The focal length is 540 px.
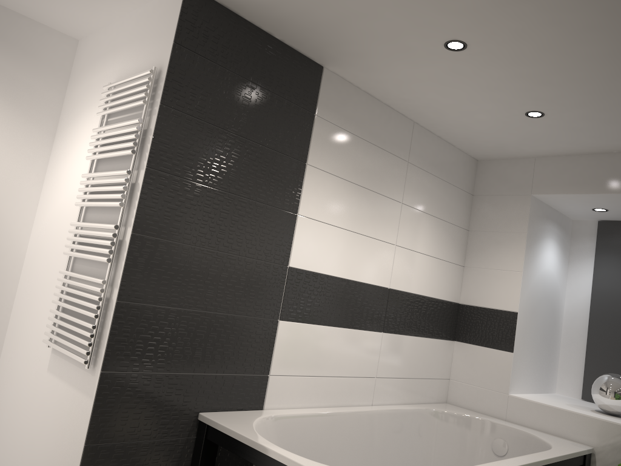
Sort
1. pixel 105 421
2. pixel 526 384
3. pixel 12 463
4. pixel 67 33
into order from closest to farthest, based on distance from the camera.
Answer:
pixel 105 421 < pixel 12 463 < pixel 67 33 < pixel 526 384

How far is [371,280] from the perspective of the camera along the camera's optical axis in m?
3.30

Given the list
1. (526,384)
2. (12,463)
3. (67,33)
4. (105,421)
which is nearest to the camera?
(105,421)

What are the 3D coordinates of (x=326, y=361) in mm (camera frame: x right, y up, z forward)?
(91, -823, 3032)

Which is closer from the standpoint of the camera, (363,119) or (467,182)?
(363,119)

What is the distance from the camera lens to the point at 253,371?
2.66 m

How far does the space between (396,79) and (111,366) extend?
6.71ft

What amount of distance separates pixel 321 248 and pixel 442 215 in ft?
4.13

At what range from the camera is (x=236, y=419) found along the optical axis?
2425 mm

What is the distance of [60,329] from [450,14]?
216 centimetres

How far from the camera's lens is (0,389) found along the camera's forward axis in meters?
2.83

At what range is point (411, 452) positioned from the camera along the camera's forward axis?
343cm

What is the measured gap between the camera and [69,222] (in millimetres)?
2683

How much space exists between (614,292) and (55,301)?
12.6 feet

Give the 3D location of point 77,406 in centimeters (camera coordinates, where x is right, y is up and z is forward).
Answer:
(-95, -78, 219)

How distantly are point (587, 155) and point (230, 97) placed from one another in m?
2.51

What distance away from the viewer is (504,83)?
2.81 m

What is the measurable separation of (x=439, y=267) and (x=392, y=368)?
83 cm

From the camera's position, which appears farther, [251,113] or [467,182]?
[467,182]

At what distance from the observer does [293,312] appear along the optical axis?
2845 millimetres

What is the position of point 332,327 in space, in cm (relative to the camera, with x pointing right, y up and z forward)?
(13, -64, 306)

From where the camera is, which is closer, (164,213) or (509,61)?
(164,213)

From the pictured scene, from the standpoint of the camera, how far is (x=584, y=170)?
363 cm
